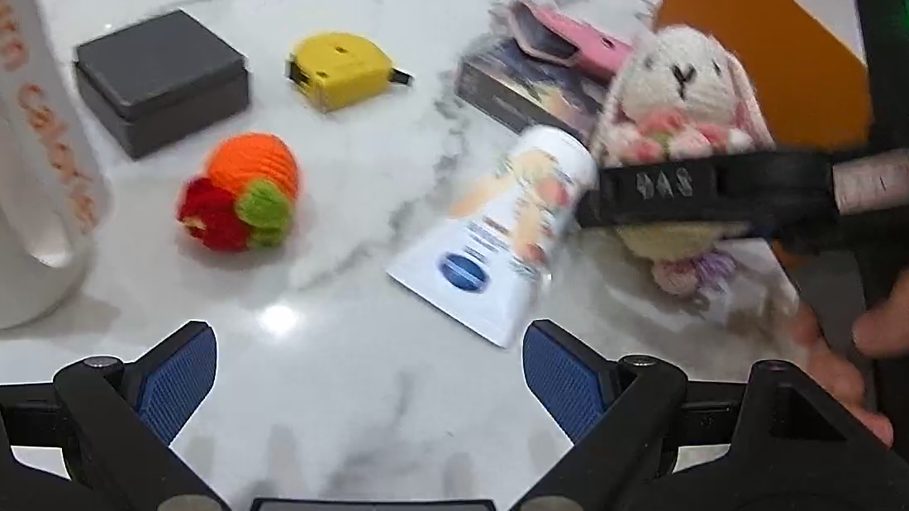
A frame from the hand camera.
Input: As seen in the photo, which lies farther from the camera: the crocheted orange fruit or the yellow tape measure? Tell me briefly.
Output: The yellow tape measure is farther.
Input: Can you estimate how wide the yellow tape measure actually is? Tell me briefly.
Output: It's about 5.4 cm across.
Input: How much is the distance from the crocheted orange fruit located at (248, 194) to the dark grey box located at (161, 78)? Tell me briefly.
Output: Just about 9.4 cm.
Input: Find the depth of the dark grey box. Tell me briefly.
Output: Close to 27.9 cm.
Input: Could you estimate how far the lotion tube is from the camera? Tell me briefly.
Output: 27.0 cm from the camera.
